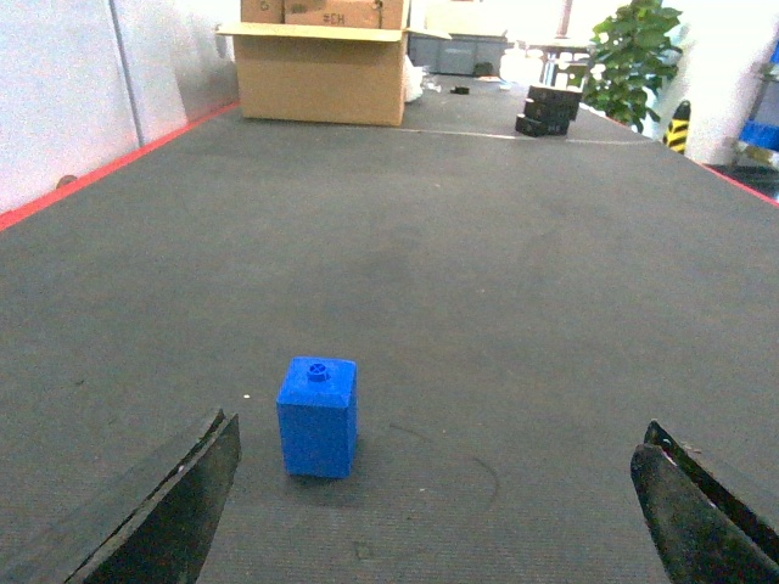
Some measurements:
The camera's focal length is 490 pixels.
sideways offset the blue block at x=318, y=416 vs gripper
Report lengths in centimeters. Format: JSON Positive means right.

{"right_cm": -6.0}

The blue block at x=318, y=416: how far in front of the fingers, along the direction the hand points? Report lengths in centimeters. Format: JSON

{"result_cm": 15.7}

